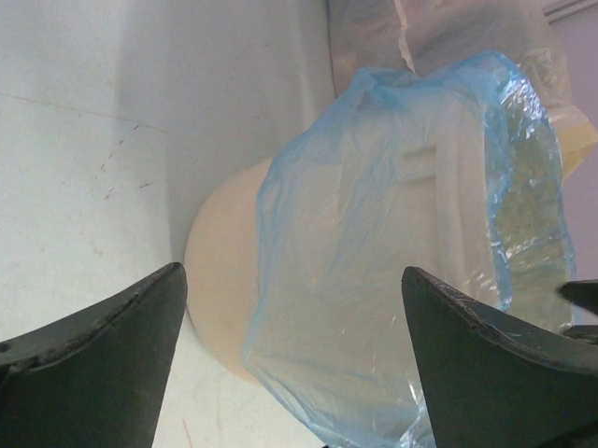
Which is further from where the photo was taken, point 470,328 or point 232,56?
point 232,56

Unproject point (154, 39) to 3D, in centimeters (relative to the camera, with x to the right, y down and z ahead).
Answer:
(-12.5, -15.9, 34.5)

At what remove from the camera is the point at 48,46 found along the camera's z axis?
0.909 ft

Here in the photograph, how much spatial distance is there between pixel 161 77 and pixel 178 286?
0.263 meters

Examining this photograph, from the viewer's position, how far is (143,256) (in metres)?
0.311

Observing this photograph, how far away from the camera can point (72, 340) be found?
8.0cm

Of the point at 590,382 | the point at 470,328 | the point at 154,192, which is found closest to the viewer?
the point at 590,382

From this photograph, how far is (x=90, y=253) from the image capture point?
0.919 ft

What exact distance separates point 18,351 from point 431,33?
0.493 meters

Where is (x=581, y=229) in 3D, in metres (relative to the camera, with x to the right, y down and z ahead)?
(0.542, 0.010, 0.766)

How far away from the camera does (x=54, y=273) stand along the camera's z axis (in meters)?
0.261

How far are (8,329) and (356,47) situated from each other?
1.570 ft

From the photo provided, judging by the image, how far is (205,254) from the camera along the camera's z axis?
310mm

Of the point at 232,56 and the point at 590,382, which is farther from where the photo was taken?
the point at 232,56

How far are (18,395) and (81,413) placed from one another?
2.1cm

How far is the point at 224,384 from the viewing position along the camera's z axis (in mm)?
353

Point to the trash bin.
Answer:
[221,271]

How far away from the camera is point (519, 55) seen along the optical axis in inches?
16.58
